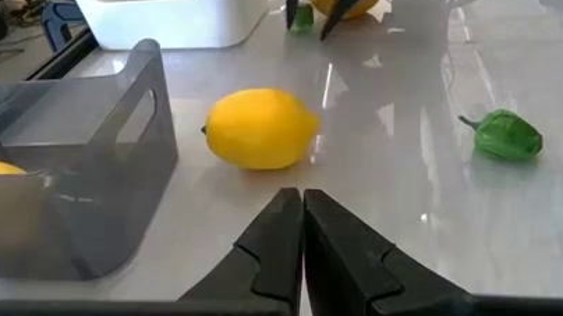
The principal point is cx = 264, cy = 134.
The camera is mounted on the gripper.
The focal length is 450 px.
Locate the pepper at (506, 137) in 3D relative to the camera. Output x, y, z in cm, where the axes are x right, y down, z forward.
Answer:
(13.8, 0.2, 25.5)
Could you estimate the x, y, z coordinates of the lemon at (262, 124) relative to the camera? I'd like them in cm, and the axes are x right, y down, z forward.
Answer:
(-0.1, -0.5, 26.4)
